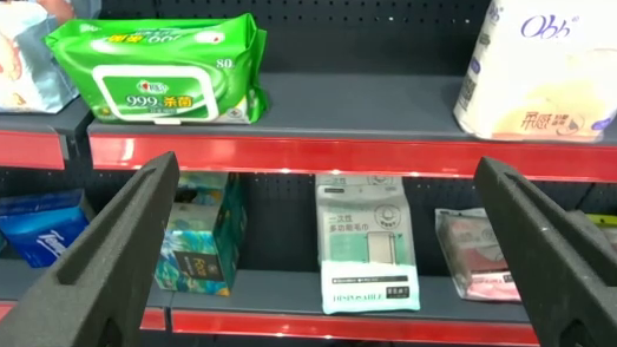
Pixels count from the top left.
**Question:** To set a cup down right next to the green wipes pack, which side of the image should it go on, left or right?
**Answer:** left

**Question:** Would swinging the camera left bring the green wipes pack closer to the middle of the image?
**Answer:** yes

